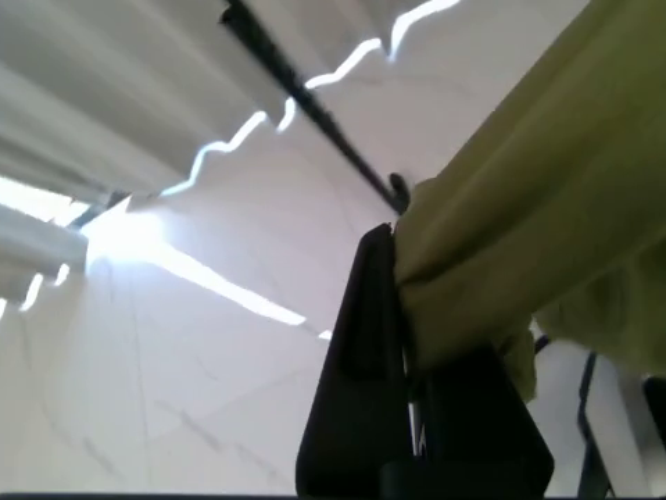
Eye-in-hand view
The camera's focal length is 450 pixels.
Q1. Which of pixel x=290, y=363 and pixel x=214, y=277 is the camera farther from?
[A] pixel x=214, y=277
[B] pixel x=290, y=363
A1. A

Q2. Quick one: depth of pixel x=601, y=420?
[A] 0.64 m
[B] 2.21 m
[C] 1.19 m
A2. A

Q3. Depth reading at pixel x=107, y=102?
[A] 2.31 m
[B] 1.32 m
A3. B

Q4. What's the range from the camera to pixel x=190, y=372?
[A] 6.09 m
[B] 1.34 m
[C] 2.86 m
A4. B

Q5. Determine the distance from pixel x=107, y=102 to pixel x=290, y=363.
[A] 0.90 m
[B] 0.45 m
A5. A

Q6. Camera-to-pixel x=182, y=363 range?
[A] 0.15 m
[B] 0.65 m
[C] 1.36 m
[D] 0.31 m
A6. C

